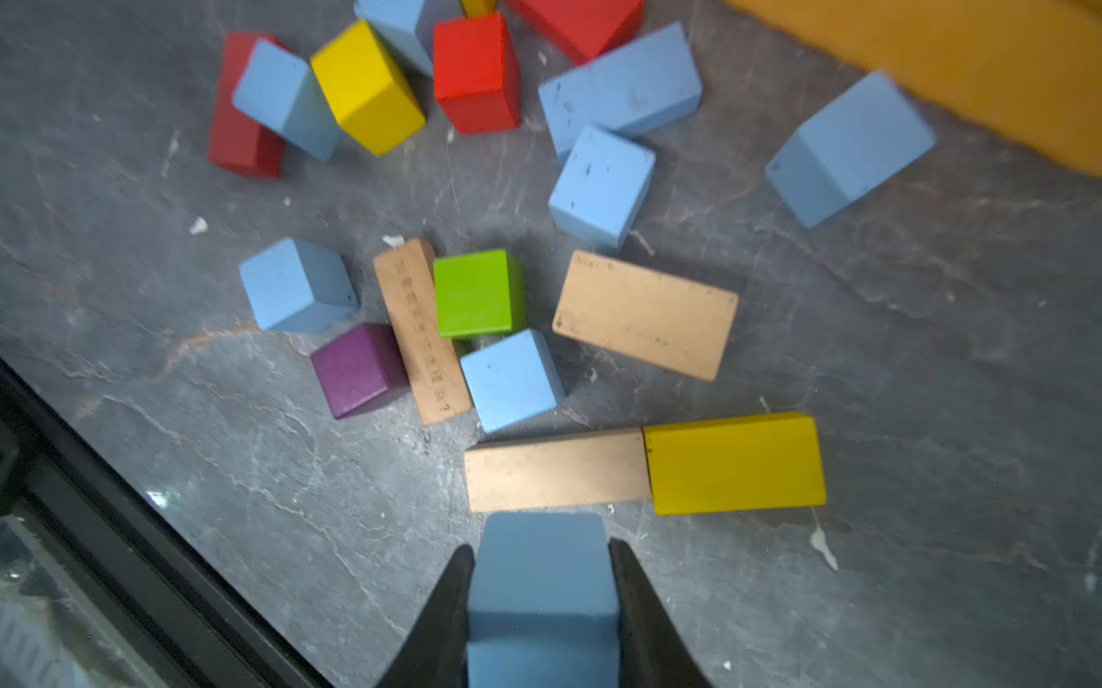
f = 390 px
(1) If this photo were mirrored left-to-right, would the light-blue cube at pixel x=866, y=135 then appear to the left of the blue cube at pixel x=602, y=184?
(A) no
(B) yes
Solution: B
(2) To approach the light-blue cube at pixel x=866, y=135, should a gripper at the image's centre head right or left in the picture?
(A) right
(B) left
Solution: A
